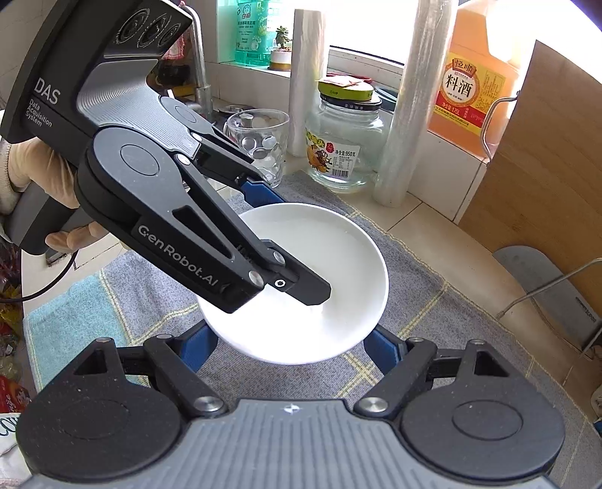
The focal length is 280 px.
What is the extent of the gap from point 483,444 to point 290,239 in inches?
6.08

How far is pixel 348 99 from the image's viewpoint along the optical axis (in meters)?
0.305

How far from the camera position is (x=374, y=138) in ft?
1.105

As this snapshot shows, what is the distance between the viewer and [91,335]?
230 mm

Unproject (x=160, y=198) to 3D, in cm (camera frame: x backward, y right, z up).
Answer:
(-8.5, -4.3, 2.0)

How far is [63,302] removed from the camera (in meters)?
0.244

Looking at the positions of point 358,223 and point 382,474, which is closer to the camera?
point 382,474

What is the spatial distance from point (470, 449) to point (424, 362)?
41mm

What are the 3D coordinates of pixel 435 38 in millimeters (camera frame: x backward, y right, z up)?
(-202, 157, 237)

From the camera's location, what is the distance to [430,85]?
0.808 feet

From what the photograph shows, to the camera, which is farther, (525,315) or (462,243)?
(462,243)

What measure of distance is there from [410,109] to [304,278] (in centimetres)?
27.5

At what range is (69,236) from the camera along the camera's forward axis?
0.441ft

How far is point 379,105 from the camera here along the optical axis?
314mm

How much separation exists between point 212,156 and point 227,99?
0.623 meters

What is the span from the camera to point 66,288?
265mm

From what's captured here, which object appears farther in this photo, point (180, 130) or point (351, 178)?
point (351, 178)

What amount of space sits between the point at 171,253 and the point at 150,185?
0.025 m

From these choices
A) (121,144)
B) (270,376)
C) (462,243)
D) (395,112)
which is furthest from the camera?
(462,243)

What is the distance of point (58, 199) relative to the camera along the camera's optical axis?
0.101 metres

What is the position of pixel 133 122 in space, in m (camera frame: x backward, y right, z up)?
(-0.101, -0.070, 0.061)

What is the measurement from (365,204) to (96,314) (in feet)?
1.219

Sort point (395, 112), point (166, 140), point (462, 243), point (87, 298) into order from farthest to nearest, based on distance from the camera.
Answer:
point (462, 243) > point (395, 112) > point (87, 298) > point (166, 140)
